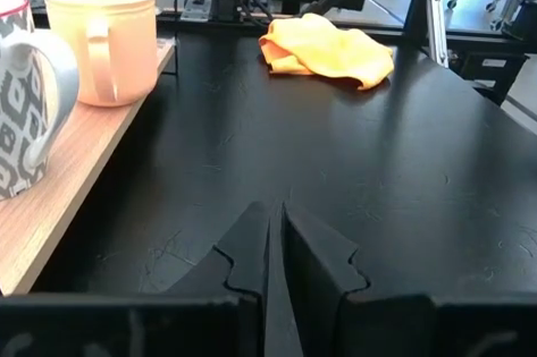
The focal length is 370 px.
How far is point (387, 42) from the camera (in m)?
0.726
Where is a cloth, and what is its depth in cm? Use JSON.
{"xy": [308, 49], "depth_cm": 55.0}
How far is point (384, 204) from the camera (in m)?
0.308
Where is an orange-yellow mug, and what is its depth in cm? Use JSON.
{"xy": [100, 10], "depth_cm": 25.8}
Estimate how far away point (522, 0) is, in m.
0.720
